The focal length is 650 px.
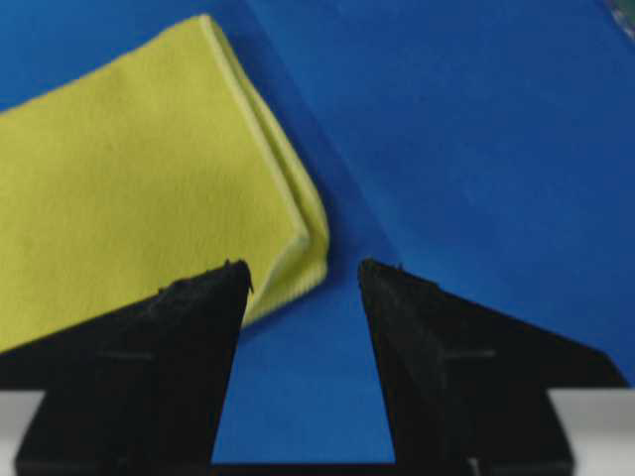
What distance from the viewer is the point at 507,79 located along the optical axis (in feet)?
1.043

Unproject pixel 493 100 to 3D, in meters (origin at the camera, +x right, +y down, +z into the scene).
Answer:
(0.088, -0.072, 0.315)

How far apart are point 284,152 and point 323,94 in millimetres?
37

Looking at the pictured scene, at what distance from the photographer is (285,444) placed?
271mm

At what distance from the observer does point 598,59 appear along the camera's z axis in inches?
12.58

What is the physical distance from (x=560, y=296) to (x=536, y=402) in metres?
0.225

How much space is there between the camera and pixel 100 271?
29.2 cm

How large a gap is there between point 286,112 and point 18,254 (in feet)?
0.464

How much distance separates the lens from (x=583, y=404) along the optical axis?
0.076m

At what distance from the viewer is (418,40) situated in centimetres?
32.6

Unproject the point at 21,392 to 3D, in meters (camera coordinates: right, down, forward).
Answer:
(-0.036, 0.018, 0.079)

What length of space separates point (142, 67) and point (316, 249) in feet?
0.425

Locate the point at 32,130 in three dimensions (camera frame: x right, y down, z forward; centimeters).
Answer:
(-13.7, -5.7, 31.3)

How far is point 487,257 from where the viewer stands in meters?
0.291

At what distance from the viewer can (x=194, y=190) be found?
0.303 m

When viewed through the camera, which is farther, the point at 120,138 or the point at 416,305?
the point at 120,138

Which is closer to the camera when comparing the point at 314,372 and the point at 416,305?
the point at 416,305

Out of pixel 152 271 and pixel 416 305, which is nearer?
pixel 416 305

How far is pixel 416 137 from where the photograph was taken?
31.0cm

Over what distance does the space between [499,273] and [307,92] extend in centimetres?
12.7

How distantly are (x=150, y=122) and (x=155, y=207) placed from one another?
44 mm
